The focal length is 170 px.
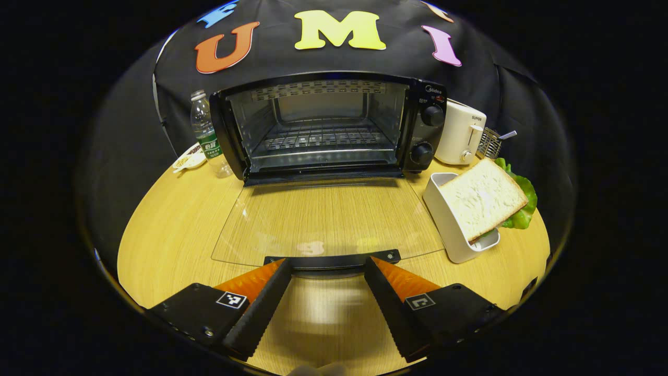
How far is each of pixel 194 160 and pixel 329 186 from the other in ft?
1.279

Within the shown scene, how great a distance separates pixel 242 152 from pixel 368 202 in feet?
0.697

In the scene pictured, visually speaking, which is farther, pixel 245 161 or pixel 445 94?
pixel 245 161

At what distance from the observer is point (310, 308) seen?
0.131m

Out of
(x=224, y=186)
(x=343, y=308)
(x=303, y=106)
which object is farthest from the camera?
(x=303, y=106)

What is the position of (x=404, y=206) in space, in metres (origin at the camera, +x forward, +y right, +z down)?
(0.229, 0.106, 0.023)

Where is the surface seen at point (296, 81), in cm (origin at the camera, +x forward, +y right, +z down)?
(14.9, -4.2, -14.6)

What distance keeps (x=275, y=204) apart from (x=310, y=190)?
6.2cm

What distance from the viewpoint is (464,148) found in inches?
10.05

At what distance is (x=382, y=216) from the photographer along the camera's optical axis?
0.713 feet

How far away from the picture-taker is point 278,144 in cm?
29.7

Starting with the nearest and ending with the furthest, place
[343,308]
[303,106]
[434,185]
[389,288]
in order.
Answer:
1. [389,288]
2. [343,308]
3. [434,185]
4. [303,106]

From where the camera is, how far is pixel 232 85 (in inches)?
5.45

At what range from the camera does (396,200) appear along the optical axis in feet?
0.778

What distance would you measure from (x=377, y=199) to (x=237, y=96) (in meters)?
0.265

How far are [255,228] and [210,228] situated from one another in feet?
0.286

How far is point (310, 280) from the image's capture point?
0.158m

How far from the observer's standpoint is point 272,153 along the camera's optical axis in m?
0.276

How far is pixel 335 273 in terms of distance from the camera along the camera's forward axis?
0.519 ft

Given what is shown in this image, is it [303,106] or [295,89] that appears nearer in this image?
[295,89]

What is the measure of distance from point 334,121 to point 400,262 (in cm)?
35.9

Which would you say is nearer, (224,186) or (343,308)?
(343,308)

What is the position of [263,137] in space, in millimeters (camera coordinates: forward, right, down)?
(289, -135, -122)
